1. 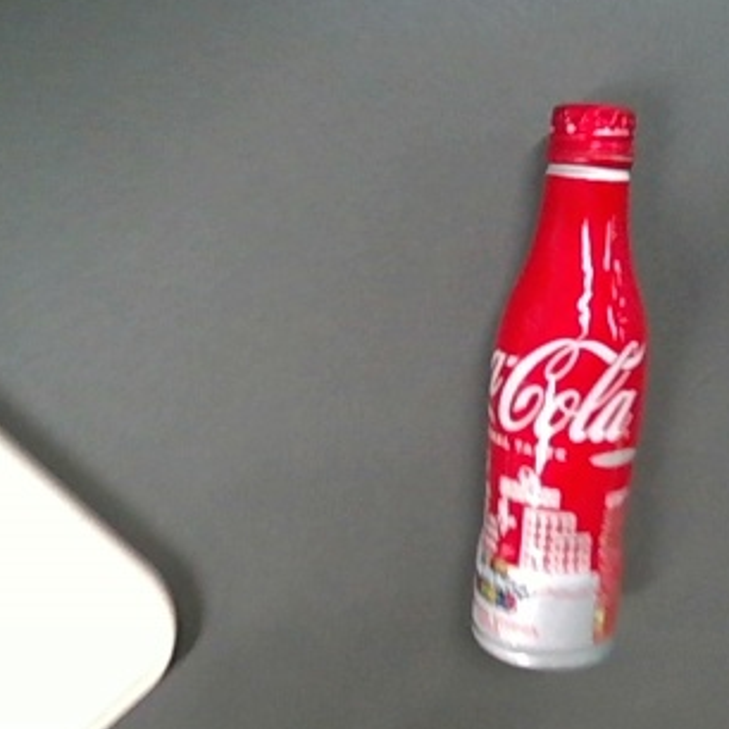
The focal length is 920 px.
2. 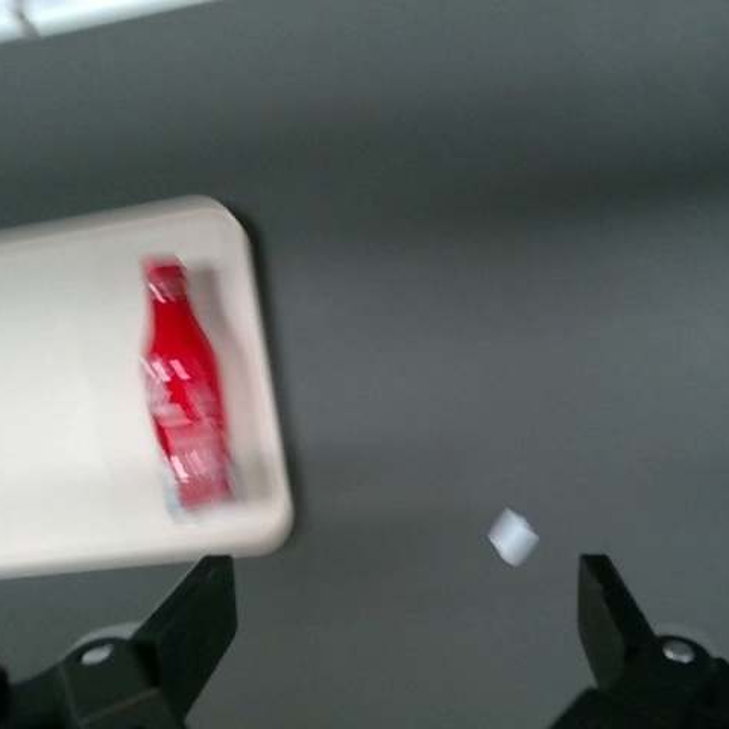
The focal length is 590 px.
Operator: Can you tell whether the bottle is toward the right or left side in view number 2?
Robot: Left
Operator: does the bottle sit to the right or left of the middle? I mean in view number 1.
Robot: Right
